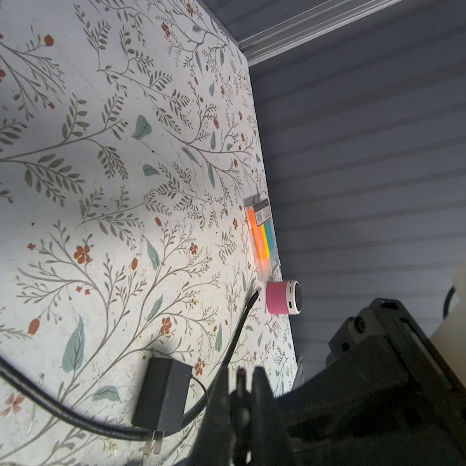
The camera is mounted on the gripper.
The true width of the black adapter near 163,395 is 0.040 metres.
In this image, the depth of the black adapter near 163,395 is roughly 0.212 metres.
